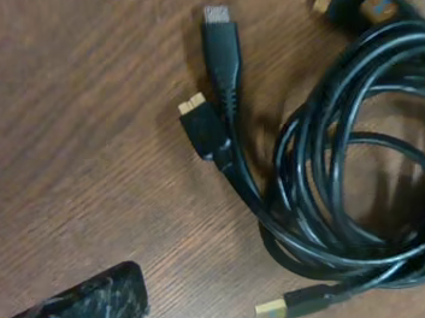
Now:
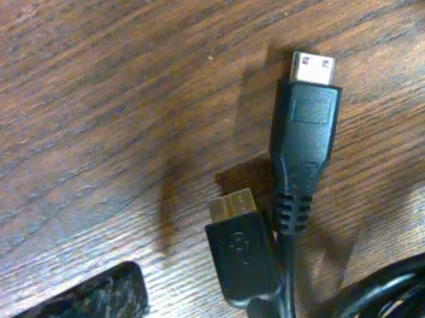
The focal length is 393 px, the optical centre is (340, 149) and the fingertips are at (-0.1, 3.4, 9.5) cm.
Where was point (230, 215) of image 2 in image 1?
[193, 108]
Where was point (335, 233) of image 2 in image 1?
[265, 111]
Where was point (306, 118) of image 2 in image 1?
[220, 42]
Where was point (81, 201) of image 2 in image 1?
[105, 121]
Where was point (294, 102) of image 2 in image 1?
[210, 35]
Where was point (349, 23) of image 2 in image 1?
out of view
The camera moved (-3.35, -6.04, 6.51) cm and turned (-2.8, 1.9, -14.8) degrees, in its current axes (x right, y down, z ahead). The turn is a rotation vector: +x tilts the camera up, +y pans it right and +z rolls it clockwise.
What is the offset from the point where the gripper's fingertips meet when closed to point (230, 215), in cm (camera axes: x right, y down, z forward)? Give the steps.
Same point in image 1: (193, 108)
Lens distortion: small
With the camera's turn undone = (193, 108) rotated by (2.8, -1.9, 14.8) degrees = (195, 49)
Parallax in y = 49 - 215 = -166 px
Pixels from centre = 49 - 149 = -100 px
Depth = (focal length * move down - pixels from centre * move ahead) / parallax = (393 * (-6.04) - (-100) * 6.51) / (-166) = (-2373.72 - (-651)) / (-166) = -1722.72 / (-166) = 10.4 cm
Right of the camera = (x - centre x) * depth / focal length = (230 - 340) * 10.4 / 393 = -2.9 cm
Down from the camera = (y - centre y) * depth / focal length = (215 - 149) * 10.4 / 393 = 1.7 cm
From the fingertips = (right, down, depth) - fingertips = (-2.9, 1.7, 10.4) - (-0.1, 3.4, 9.5) = (-2.8, -1.7, 0.9) cm
Between the fingers? maybe
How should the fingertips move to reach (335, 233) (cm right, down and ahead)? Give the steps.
Same point in image 1: (265, 111)
Lens distortion: small
With the camera's turn undone = (265, 111) rotated by (2.8, -1.9, 14.8) degrees = (266, 72)
Parallax in y = 72 - 233 = -161 px
Pixels from centre = 72 - 149 = -77 px
Depth = (focal length * move down - pixels from centre * move ahead) / parallax = (393 * (-6.04) - (-77) * 6.51) / (-161) = (-2373.72 - (-501.27)) / (-161) = -1872.45 / (-161) = 11.6 cm
Right of the camera = (x - centre x) * depth / focal length = (335 - 340) * 11.6 / 393 = -0.1 cm
Down from the camera = (y - centre y) * depth / focal length = (233 - 149) * 11.6 / 393 = 2.5 cm
From the fingertips = (right, down, depth) - fingertips = (-0.1, 2.5, 11.6) - (-0.1, 3.4, 9.5) = (0.0, -0.9, 2.1) cm
Between the fingers? no
